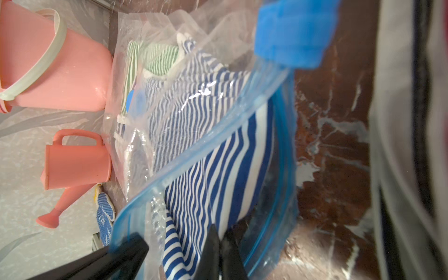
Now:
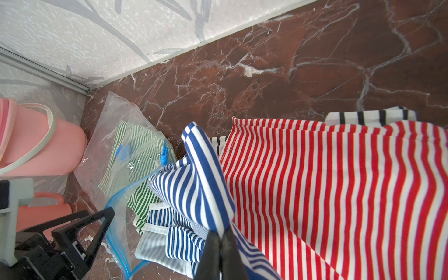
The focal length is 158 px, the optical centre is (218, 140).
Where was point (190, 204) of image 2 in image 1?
moved
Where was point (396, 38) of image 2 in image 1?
out of view
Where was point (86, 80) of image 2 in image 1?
out of view
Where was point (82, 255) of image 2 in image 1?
moved
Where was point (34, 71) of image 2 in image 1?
out of view
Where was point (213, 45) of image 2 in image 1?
out of view
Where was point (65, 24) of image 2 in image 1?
out of view
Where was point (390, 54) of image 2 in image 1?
out of view
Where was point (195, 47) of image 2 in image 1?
out of view
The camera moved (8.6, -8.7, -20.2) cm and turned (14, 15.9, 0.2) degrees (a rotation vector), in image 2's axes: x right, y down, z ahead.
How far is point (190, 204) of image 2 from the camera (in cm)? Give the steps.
In image 1: it moved, so can't triangulate
Depth by eye ≈ 10.7 cm
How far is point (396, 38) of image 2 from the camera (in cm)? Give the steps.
In image 1: out of view, so can't triangulate
Depth by eye ≈ 21.8 cm
